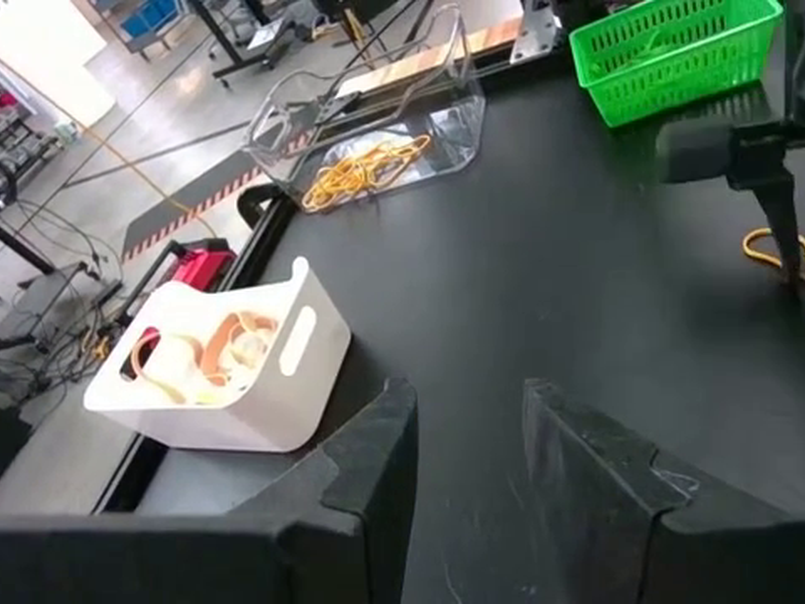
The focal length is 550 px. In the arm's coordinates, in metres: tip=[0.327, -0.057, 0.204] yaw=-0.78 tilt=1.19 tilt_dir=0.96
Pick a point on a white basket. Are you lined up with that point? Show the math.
White basket: pixel (267, 421)
Spot straight below the gripper: below the image
Gap right in the image ≈ -0.203 m
Gap up in the image ≈ 0.154 m
Image right, in the arm's axes = (cos(yaw), sin(yaw)) = (cos(-0.78), sin(-0.78)) = (0.711, -0.703)
Image up, in the arm's axes = (-sin(yaw), cos(yaw)) = (0.703, 0.711)
Move = gap right * image right + gap up * image up = -0.203 * (0.711, -0.703) + 0.154 * (0.703, 0.711) = (-0.036, 0.252) m
New position = tip + move = (0.327, -0.057) + (-0.036, 0.252) = (0.291, 0.195) m
Distance to move = sqrt((-0.036)^2 + 0.252^2) = 0.255 m
Lined up (within 0.02 m)? 0.255 >= 0.02, so no
